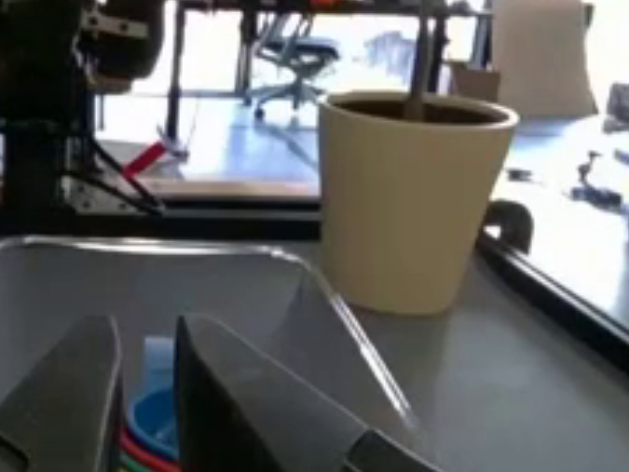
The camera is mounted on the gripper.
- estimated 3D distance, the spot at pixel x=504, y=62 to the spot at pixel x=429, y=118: 3.992 meters.
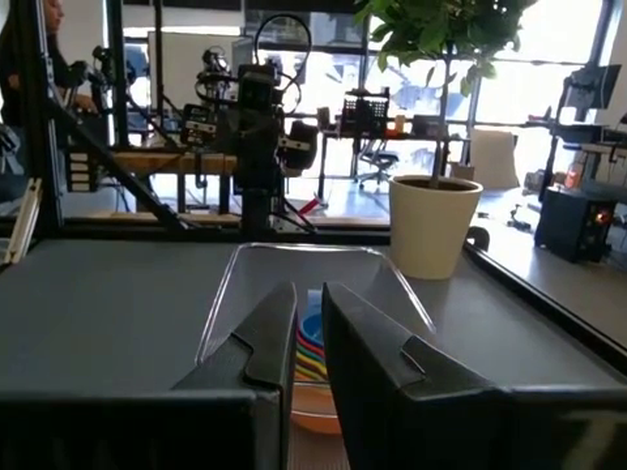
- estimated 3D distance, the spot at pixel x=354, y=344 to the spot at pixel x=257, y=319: 0.019 meters.
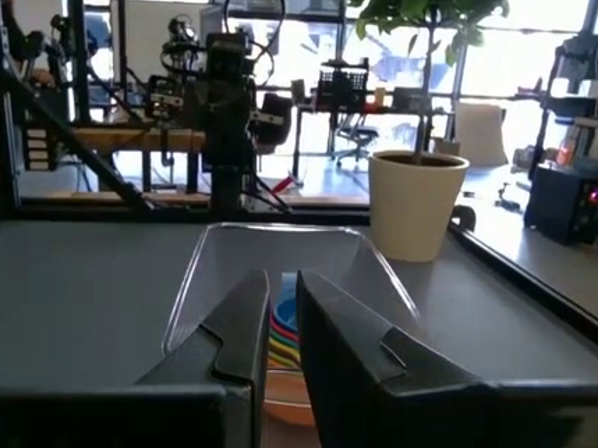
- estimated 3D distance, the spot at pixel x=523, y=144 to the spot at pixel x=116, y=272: 4.989 meters.
